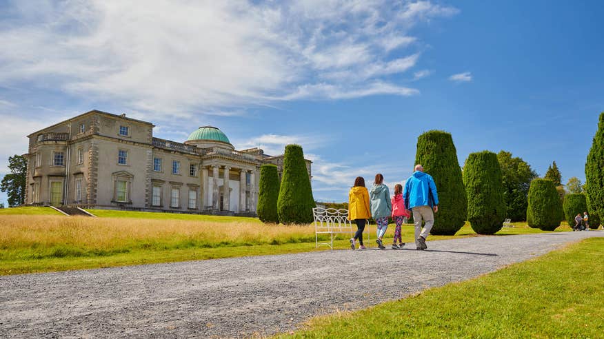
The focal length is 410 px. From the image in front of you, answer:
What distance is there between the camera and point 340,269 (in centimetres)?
716

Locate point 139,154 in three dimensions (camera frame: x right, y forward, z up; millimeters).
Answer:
(-16966, 43250, 1549)

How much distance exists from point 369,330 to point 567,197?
4220 cm

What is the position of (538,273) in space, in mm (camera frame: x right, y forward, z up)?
(3739, 6535, -1638)

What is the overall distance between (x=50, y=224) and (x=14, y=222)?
157 cm

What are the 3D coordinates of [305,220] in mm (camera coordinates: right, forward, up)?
(189, 25172, -3082)

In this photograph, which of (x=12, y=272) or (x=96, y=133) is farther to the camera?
(x=96, y=133)

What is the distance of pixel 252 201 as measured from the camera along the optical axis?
2136 inches

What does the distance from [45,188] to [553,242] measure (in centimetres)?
4386

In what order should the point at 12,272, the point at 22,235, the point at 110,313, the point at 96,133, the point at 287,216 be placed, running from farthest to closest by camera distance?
the point at 96,133 → the point at 287,216 → the point at 22,235 → the point at 12,272 → the point at 110,313

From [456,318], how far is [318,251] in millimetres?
7048

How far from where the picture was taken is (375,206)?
1134cm

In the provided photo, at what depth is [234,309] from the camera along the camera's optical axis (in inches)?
174

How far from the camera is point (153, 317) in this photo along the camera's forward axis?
4129 millimetres

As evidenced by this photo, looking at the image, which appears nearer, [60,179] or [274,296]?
[274,296]

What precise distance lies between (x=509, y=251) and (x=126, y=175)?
3873cm

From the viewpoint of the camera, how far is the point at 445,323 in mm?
3791

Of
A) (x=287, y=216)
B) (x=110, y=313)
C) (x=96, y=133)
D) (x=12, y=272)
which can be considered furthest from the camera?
(x=96, y=133)

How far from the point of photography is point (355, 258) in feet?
28.9

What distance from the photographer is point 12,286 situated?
6.24m

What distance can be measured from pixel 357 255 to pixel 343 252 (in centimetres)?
90

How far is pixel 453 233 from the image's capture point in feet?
66.0

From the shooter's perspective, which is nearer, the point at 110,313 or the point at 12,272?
the point at 110,313
